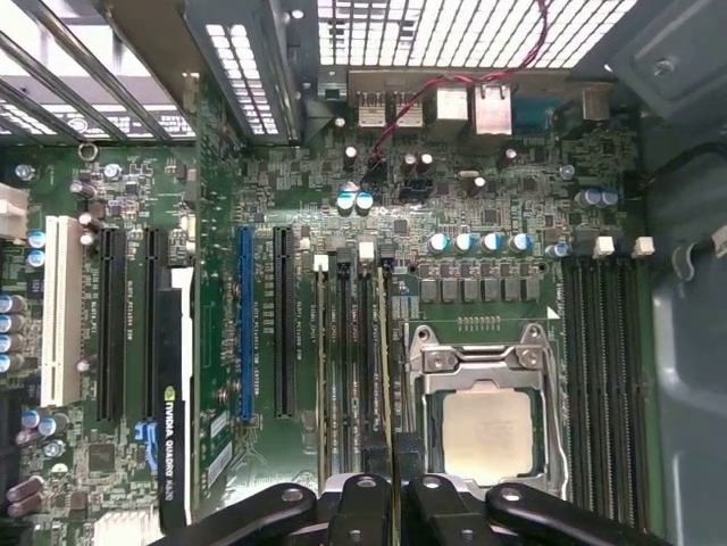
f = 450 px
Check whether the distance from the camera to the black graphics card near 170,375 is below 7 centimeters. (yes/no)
No
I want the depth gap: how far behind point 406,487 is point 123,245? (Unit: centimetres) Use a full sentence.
Point 123,245 is farther from the camera than point 406,487 by 9.4 centimeters.
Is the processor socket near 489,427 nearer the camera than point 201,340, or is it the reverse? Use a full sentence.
In this photo, of the processor socket near 489,427 and point 201,340, the one closer to the camera is point 201,340.
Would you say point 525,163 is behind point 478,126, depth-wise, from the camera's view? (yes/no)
Yes
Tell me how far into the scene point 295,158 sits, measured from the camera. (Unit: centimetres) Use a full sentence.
Point 295,158 has a depth from the camera of 22.6 centimeters.
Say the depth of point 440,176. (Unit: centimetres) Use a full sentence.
The range from the camera to point 440,176 is 22.9 centimeters.
